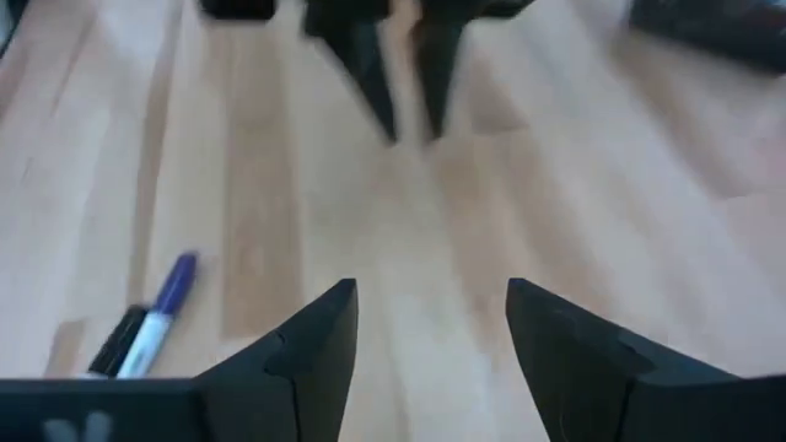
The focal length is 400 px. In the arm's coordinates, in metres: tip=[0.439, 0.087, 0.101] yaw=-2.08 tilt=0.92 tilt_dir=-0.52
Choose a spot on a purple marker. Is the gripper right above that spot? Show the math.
Purple marker: at (175, 292)
Spot straight below the gripper: (413, 374)
Gap right in the picture ≈ -0.128 m
Gap up in the picture ≈ 0.039 m
Picture right, in the arm's axes = (cos(yaw), sin(yaw)) = (cos(-2.08), sin(-2.08)) = (-0.487, -0.873)
Picture up, in the arm's axes = (-sin(yaw), cos(yaw)) = (0.873, -0.487)
Move = gap right × picture right + gap up × picture up = -0.128 × (-0.487, -0.873) + 0.039 × (0.873, -0.487) = (0.096, 0.093) m
Target = tip + move = (0.439, 0.087) + (0.096, 0.093) = (0.535, 0.180) m
Length of the move = √(0.096² + 0.093²) = 0.134 m
Lined up (within 0.02 m)? 0.134 ≥ 0.02, so no
